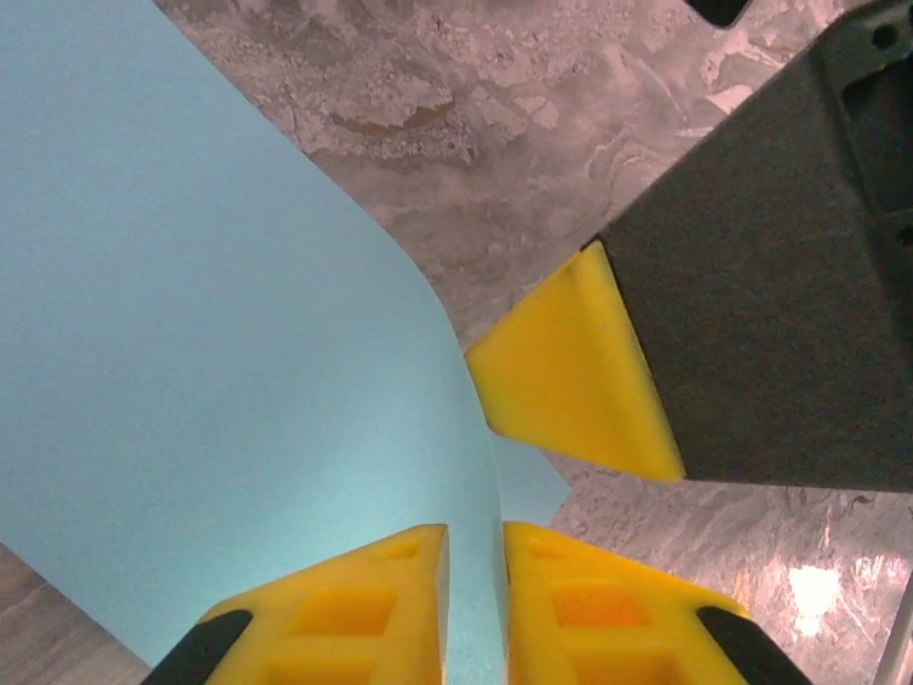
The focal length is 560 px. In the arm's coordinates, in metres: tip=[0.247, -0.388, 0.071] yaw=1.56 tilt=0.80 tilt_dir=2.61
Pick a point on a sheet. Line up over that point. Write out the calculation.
Sheet: at (186, 357)
Going straight down, the gripper lands at: (372, 527)
Error right in the image ≈ -0.046 m
Error up in the image ≈ 0.039 m
Image right, in the arm's axes = (cos(yaw), sin(yaw)) = (cos(1.56), sin(1.56)) = (0.011, 1.000)
Image up, in the arm's axes = (-sin(yaw), cos(yaw)) = (-1.000, 0.011)
Move = error right × image right + error up × image up = -0.046 × (0.011, 1.000) + 0.039 × (-1.000, 0.011) = (-0.040, -0.046) m
Goal = tip + move = (0.247, -0.388) + (-0.040, -0.046) = (0.207, -0.434) m
Length of the move = √((-0.040)² + (-0.046)²) = 0.061 m
Lined up already (within 0.02 m)? 0.061 ≥ 0.02, so no
